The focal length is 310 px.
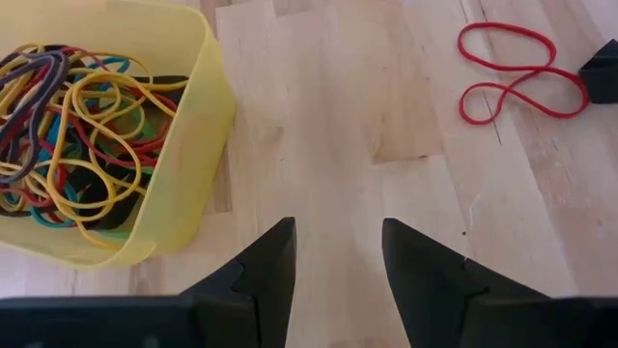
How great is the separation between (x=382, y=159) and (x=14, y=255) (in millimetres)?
235

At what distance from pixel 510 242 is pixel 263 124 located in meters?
0.159

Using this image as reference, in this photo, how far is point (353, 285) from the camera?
0.170 m

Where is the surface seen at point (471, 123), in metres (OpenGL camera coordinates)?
(0.097, 0.032, -0.189)

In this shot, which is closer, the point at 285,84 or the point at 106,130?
the point at 106,130

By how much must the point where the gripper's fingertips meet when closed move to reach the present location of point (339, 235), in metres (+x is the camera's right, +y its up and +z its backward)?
(0.006, -0.014, -0.069)

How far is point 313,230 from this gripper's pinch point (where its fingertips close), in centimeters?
7.3

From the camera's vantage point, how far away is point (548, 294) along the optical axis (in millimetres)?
160

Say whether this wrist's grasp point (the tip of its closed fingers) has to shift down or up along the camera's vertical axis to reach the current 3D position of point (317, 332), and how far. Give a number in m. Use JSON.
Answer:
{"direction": "down", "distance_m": 0.064}

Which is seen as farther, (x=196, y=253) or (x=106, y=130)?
(x=196, y=253)

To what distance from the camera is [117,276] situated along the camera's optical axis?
183mm

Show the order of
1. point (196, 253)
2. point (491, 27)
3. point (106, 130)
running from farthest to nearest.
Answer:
point (491, 27) → point (196, 253) → point (106, 130)

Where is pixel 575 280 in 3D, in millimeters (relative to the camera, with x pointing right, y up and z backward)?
(137, -54, -161)

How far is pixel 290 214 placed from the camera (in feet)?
0.606

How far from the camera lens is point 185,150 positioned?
15.3 centimetres

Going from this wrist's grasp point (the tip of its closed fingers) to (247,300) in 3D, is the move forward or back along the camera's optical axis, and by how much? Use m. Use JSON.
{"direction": "back", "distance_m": 0.054}

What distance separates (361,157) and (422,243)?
11.0 centimetres

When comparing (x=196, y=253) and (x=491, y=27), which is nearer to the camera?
(x=196, y=253)

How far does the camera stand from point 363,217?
180 mm

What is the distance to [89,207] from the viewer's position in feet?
0.505

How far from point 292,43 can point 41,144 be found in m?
0.158

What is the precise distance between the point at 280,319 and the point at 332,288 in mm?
97

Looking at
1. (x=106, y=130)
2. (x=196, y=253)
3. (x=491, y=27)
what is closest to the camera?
(x=106, y=130)

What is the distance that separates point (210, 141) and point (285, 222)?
9.8cm

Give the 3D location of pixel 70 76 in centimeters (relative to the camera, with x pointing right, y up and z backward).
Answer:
(-13.4, 5.5, -17.2)

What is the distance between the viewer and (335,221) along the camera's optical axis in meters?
0.181

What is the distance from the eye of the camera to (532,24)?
0.669 feet
